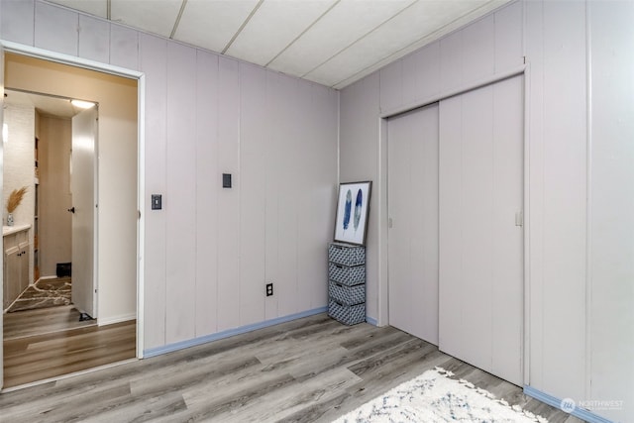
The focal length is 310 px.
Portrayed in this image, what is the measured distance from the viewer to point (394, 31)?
2330 millimetres

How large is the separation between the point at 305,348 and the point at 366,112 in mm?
2275

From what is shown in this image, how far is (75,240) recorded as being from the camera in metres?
3.48

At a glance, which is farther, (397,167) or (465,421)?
(397,167)

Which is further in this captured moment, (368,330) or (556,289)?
(368,330)

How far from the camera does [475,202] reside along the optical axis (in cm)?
227

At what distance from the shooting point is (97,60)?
220cm

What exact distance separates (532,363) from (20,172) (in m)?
6.03

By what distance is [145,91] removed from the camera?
2.38m

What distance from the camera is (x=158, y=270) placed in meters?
2.46

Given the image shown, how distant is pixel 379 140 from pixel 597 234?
1799mm

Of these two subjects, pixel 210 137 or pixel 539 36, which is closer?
pixel 539 36

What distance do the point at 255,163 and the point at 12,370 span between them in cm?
230

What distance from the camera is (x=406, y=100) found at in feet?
8.97

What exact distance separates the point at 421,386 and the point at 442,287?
79cm

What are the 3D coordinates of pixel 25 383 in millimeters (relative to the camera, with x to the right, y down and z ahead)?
(-1865, 1102, 2000)

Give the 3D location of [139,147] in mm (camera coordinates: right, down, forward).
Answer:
(-1360, -492, 2393)

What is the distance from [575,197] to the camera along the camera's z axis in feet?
5.73

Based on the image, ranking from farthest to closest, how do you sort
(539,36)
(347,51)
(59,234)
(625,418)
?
(59,234) > (347,51) > (539,36) > (625,418)

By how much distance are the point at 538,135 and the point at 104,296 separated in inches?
152

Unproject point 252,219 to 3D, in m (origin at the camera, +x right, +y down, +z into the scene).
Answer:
(-0.61, 0.07, 2.92)

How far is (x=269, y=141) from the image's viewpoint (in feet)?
9.93

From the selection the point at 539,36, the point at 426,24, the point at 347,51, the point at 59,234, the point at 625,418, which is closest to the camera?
the point at 625,418
